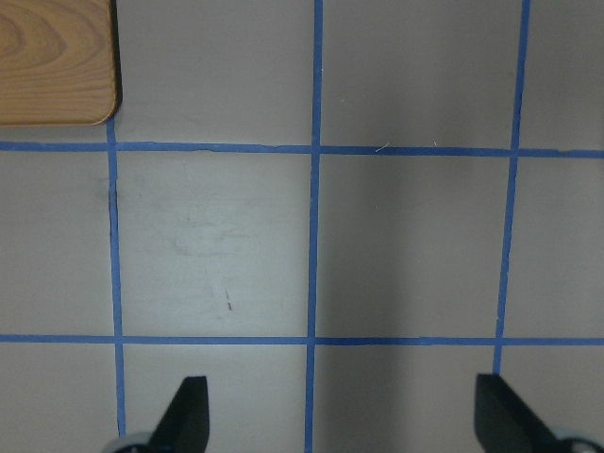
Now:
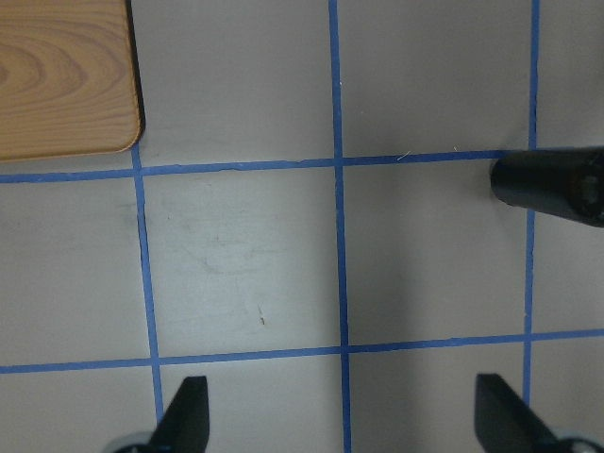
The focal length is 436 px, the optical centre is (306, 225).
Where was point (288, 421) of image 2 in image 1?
[249, 409]
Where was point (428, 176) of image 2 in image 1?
[406, 169]
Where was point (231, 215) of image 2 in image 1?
[204, 197]
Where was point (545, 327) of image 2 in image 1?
[517, 333]
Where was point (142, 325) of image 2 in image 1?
[108, 302]
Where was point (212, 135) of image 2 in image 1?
[189, 114]
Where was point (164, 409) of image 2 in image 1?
[125, 388]
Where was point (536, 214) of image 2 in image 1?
[514, 216]
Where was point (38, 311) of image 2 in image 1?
[4, 281]
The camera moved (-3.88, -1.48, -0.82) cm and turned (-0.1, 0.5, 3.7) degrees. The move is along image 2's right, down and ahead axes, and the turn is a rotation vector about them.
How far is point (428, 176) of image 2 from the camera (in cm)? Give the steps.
Match in image 1: (406, 169)
Lens distortion: small
Without the rotation = (406, 169) rotated by (0.1, -0.5, -3.7) degrees = (398, 162)
Shift in x = 398 - 428 = -30 px
Pixels from centre = 398 - 306 = 92 px
Depth = (focal length * move right - pixels from centre * move ahead) / shift = (436 * (-3.88) - 92 * (-0.82)) / (-30) = (-1691.68 - (-75.44)) / (-30) = -1616.24 / (-30) = 53.9 cm
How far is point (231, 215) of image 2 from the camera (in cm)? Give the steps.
Match in image 1: (204, 197)
Lens distortion: small
Without the rotation = (204, 197) rotated by (0.1, -0.5, -3.7) degrees = (198, 203)
Shift in x = 198 - 231 = -33 px
Pixels from centre = 198 - 306 = -108 px
Depth = (focal length * move right - pixels from centre * move ahead) / shift = (436 * (-3.88) - (-108) * (-0.82)) / (-33) = (-1691.68 - 88.56) / (-33) = -1780.24 / (-33) = 53.9 cm
